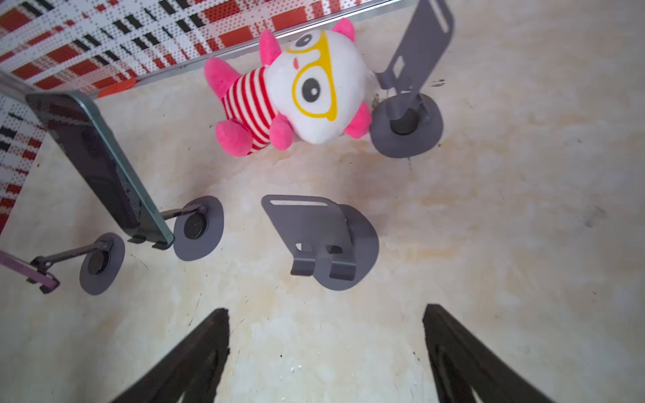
If we want the gripper closer to the plush toy, do we nudge it right or left?
Left
would the gripper's fingertips end up beyond the phone stand @ (330, 238) after going 0.03 m forward?
No
From the plush toy @ (301, 95), in which camera directions and by how much does the phone stand @ (330, 238) lie? Left/right, up/down, forward/back please.
Right by 0.03 m; down by 0.13 m; back by 0.07 m
